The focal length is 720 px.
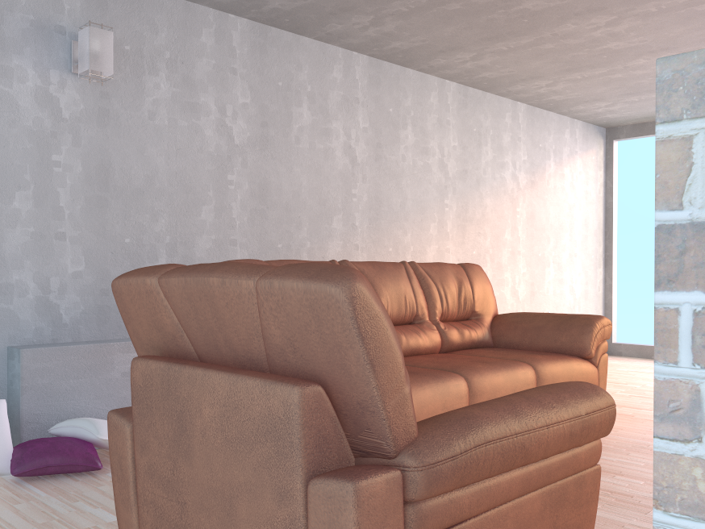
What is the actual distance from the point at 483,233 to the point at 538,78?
4.43 ft

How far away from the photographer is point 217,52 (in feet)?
14.2

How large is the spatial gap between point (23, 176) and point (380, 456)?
2907mm

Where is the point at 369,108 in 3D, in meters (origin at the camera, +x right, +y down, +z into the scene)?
(0.12, -1.14, 5.23)

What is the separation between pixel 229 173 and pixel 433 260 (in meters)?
2.01

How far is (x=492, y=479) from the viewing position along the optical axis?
1.43 meters

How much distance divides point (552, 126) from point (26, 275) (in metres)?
5.16

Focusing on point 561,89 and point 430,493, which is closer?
point 430,493

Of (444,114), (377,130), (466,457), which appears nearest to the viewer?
(466,457)

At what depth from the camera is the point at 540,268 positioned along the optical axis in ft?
22.5

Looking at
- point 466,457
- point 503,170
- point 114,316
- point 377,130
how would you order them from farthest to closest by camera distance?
point 503,170, point 377,130, point 114,316, point 466,457

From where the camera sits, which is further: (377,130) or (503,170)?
(503,170)

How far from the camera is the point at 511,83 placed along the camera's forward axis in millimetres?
5953

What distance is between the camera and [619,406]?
478 cm

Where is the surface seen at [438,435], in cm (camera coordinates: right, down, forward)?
(16, 32, 133)

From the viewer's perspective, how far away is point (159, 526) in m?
1.63

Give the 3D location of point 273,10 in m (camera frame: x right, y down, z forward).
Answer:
(-0.47, -1.53, 4.33)

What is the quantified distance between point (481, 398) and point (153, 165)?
7.26 ft

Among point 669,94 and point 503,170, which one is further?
point 503,170

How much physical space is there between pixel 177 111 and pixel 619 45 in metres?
3.02

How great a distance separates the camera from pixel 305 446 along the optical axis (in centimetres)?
127

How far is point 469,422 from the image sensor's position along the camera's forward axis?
139 cm

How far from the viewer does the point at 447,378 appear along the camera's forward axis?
3.11 metres
